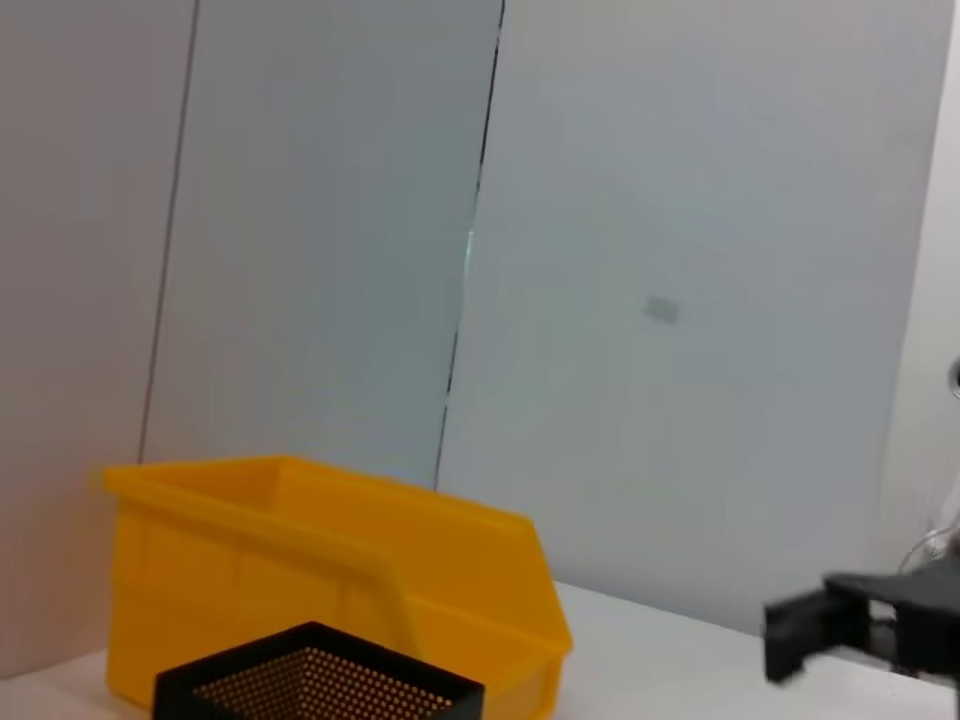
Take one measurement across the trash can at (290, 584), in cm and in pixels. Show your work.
True size ≈ 23.2 cm
Opposite edges: (113, 580), (557, 592)
Size in the image = √((557 − 113)² + (592 − 580)²) = 444 px
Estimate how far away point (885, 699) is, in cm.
66.5
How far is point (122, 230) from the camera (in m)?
0.512
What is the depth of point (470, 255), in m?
0.913
